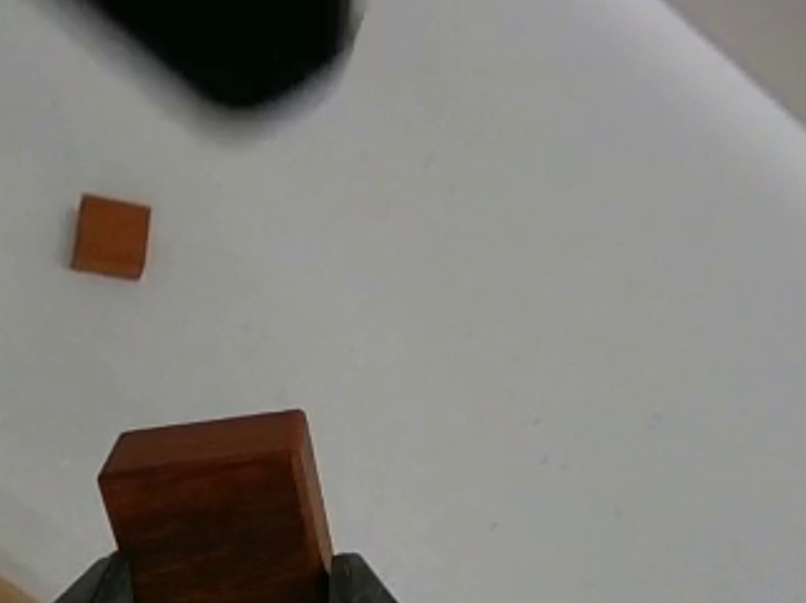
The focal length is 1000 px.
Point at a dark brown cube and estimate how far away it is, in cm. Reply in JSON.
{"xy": [217, 511], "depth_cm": 14.3}
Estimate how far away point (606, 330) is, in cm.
48.9
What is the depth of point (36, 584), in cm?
37.3
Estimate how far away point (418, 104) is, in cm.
50.0
